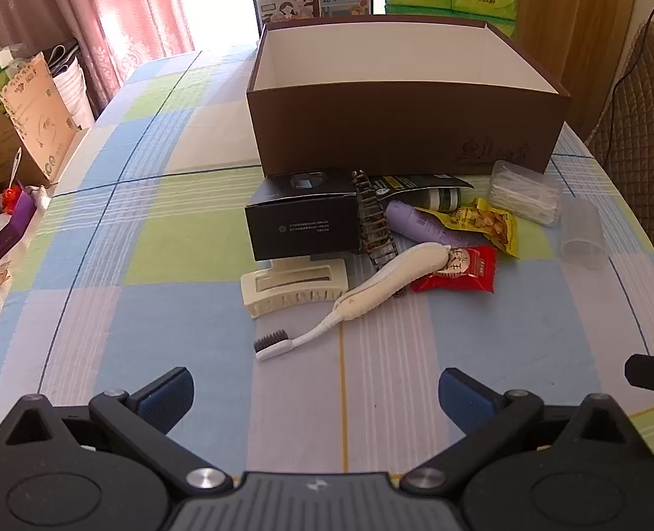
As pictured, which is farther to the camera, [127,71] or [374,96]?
[127,71]

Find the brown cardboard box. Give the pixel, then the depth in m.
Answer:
(405, 125), 0.355 m

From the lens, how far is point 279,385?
0.28 metres

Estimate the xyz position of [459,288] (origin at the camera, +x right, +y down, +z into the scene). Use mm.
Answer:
(115, 19, 312)

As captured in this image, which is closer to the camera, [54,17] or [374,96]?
[374,96]

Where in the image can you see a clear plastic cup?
[581, 231]

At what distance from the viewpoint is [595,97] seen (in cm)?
79.6

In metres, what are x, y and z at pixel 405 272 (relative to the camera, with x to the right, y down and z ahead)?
(0.065, 0.005, 0.305)

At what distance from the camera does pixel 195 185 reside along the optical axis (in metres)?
0.42

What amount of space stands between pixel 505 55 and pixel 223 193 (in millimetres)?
428

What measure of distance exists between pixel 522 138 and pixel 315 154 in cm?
23.2

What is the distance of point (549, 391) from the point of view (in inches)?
9.94

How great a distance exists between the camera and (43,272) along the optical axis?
1.182 ft

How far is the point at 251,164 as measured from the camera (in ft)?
1.44

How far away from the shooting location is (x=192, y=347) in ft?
0.98

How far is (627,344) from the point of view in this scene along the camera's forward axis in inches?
10.47

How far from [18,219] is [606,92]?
176.0 cm

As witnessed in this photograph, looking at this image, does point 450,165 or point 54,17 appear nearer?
point 450,165

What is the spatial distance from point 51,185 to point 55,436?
4.477ft
